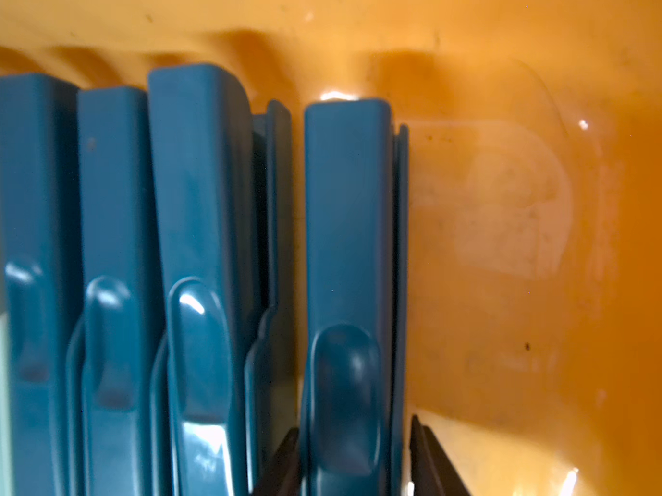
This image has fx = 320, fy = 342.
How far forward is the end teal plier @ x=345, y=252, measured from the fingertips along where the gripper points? 8mm
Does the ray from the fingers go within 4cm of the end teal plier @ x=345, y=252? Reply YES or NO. NO
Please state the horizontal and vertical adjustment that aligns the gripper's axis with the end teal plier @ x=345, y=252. 6mm left, then 54mm up
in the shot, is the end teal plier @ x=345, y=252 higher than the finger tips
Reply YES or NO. YES
